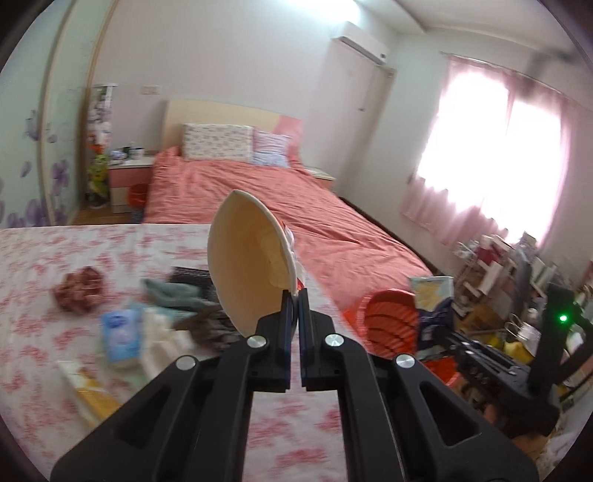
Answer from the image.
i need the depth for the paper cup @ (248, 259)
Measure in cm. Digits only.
15.3
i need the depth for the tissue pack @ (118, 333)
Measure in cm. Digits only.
19.2
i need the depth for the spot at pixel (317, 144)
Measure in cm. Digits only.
272.4
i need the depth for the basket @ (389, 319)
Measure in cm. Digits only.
51.7
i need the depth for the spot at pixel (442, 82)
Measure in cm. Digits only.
179.7
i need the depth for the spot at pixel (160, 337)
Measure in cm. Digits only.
20.5
